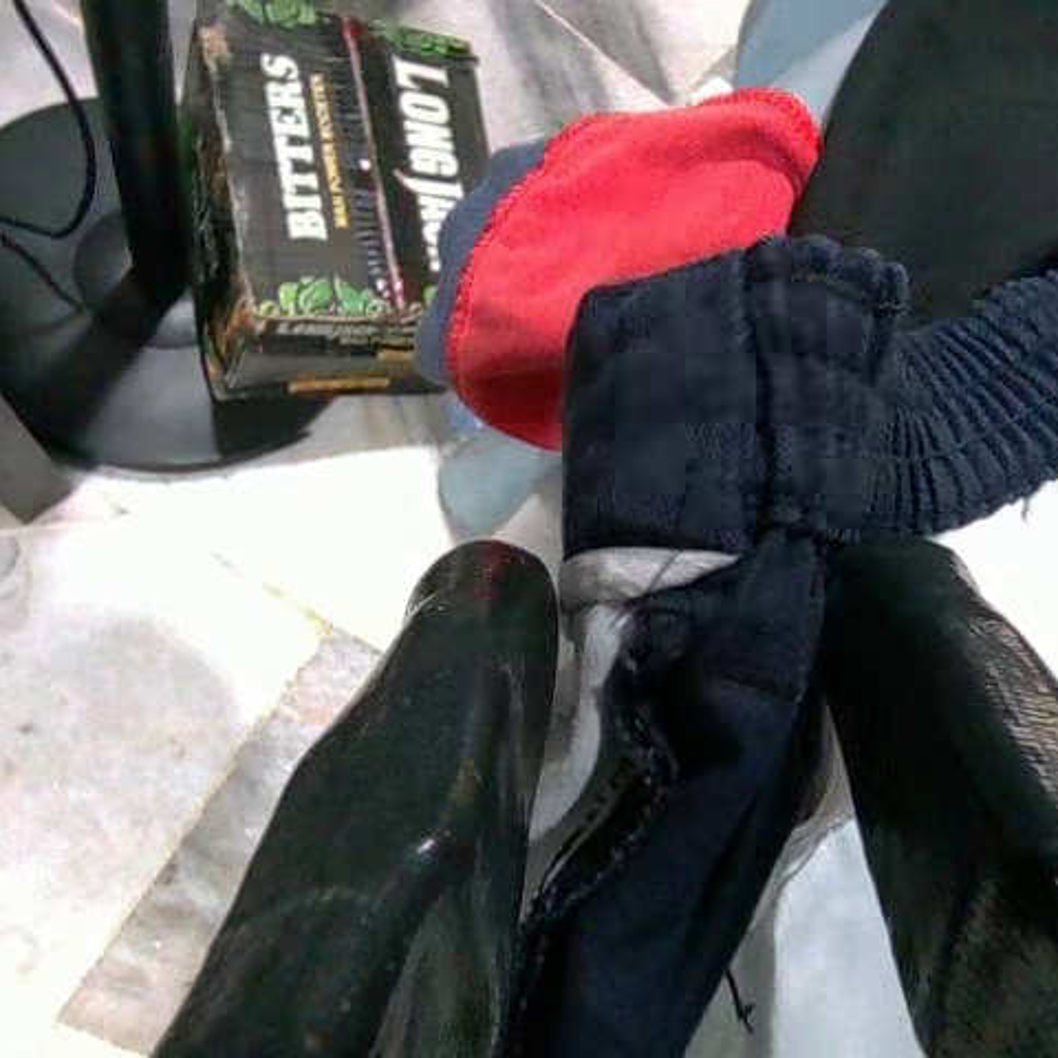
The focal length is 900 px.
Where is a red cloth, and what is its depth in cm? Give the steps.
Pixel: (631, 197)
Opposite edges: (456, 389), (768, 89)
Apparent size = √((768 - 456)² + (389 - 89)²) = 433 px
True size ≈ 7.6 cm
Distance from the camera = focal length · true size / apparent size = 900 · 7.6 / 433 = 15.8 cm
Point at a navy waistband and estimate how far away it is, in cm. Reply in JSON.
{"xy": [750, 395], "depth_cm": 9.5}
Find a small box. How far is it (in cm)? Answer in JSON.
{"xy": [333, 131], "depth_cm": 59.8}
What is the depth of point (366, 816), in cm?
6.0
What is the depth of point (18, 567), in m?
0.623
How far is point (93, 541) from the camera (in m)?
0.640
